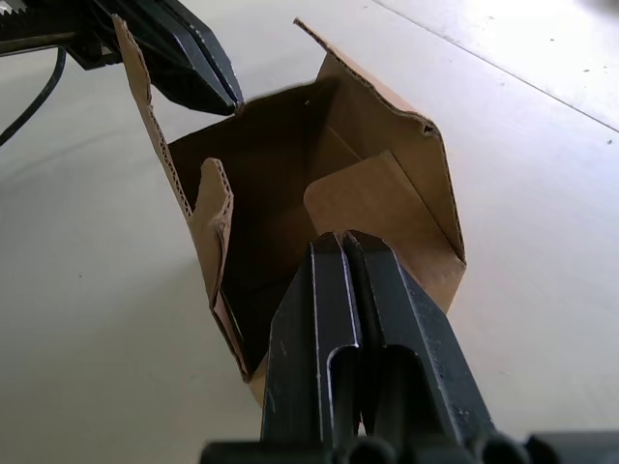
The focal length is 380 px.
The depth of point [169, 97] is 15 centimeters.
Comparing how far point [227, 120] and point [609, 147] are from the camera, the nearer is point [227, 120].
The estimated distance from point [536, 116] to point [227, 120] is 19 centimeters.
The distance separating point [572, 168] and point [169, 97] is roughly 20 centimeters.
